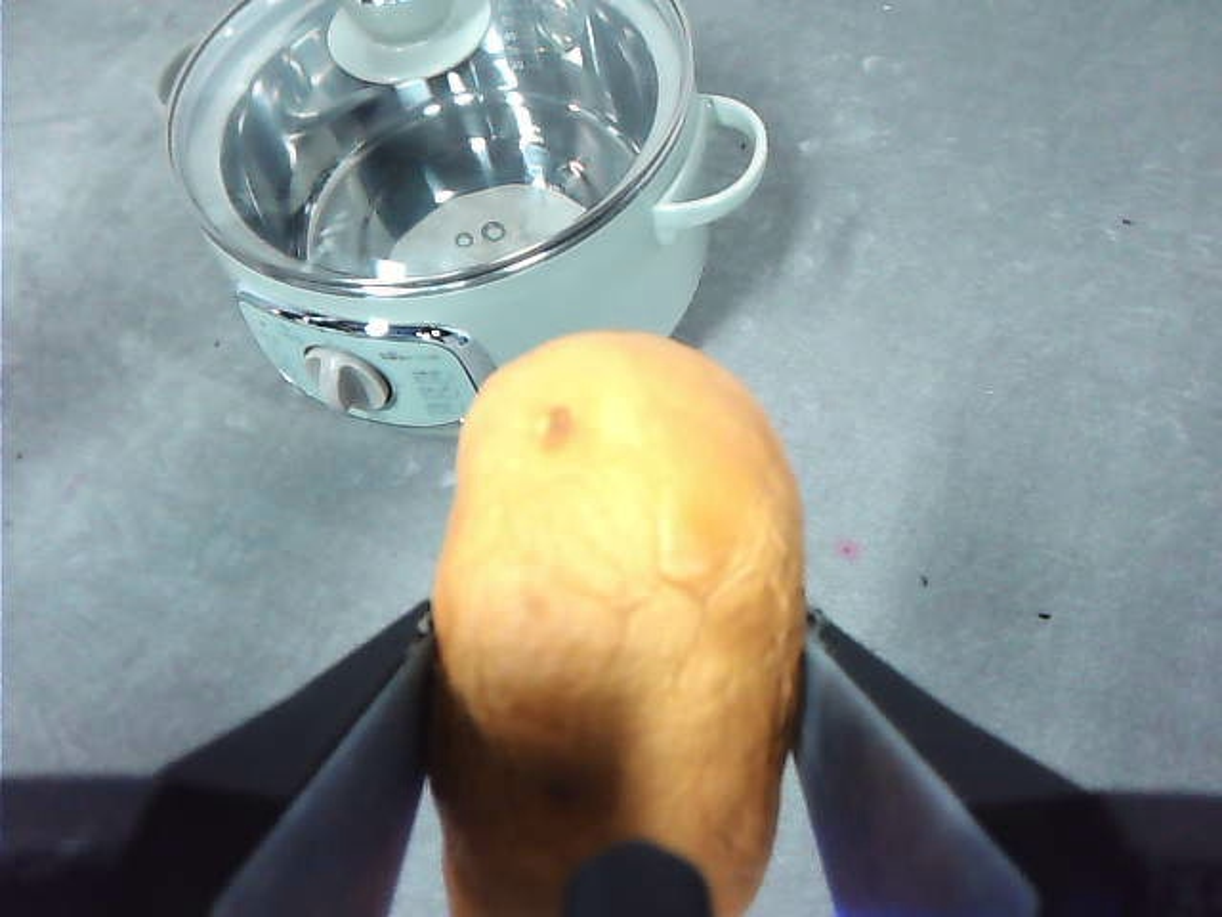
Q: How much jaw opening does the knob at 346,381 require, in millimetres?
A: roughly 38 millimetres
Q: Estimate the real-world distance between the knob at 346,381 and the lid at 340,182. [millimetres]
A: It's about 145 millimetres.
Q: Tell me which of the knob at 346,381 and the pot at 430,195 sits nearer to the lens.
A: The knob, it seems.
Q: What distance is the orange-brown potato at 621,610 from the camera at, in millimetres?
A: The orange-brown potato at 621,610 sits about 95 millimetres away.
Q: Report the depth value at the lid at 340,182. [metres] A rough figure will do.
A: About 0.46 metres.
